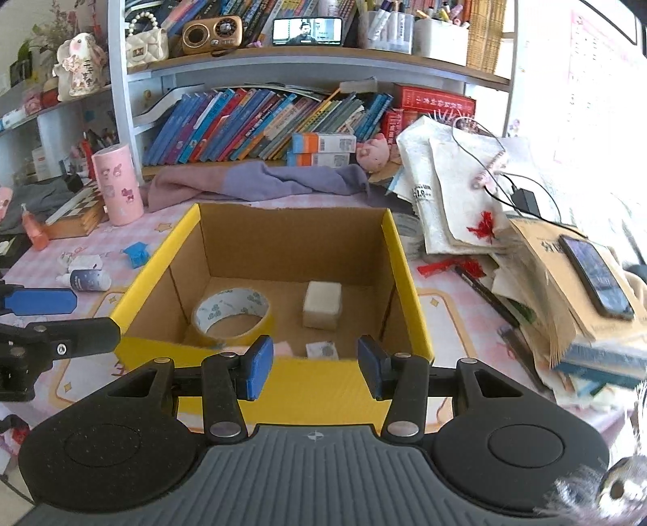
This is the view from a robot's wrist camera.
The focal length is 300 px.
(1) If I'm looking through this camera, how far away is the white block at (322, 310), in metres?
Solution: It's 0.329 m away.
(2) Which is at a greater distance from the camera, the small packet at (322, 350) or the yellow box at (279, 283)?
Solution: The yellow box is farther.
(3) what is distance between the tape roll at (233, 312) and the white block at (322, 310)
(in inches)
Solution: Just about 4.2 in.
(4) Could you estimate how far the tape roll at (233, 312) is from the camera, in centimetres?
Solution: Roughly 35.1 cm.
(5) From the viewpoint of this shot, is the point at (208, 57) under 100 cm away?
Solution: Yes
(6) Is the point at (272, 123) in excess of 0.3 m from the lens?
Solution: Yes
